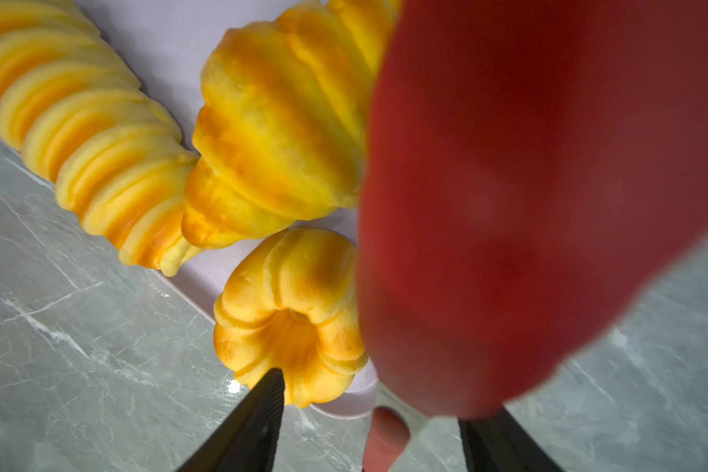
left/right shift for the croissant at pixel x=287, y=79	3 cm left.
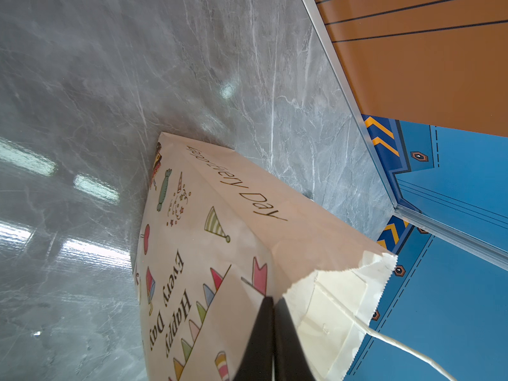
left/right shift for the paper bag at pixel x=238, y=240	2 cm left.
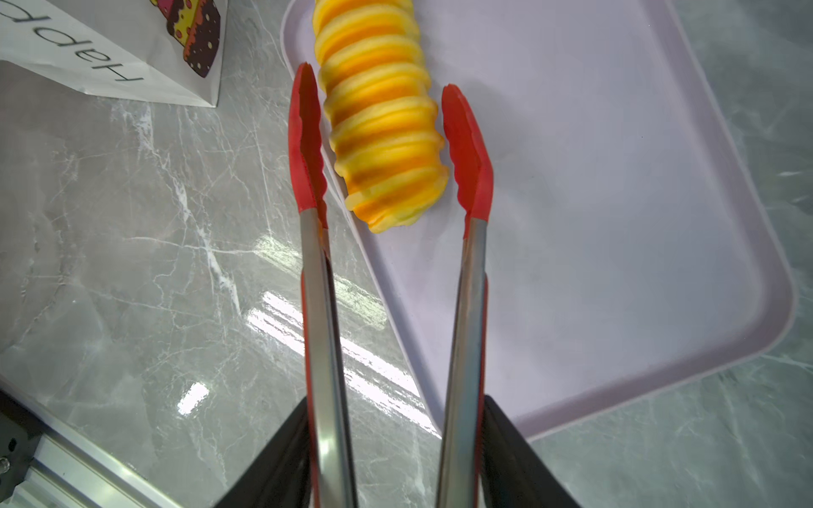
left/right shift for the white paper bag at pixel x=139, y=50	14 cm left.
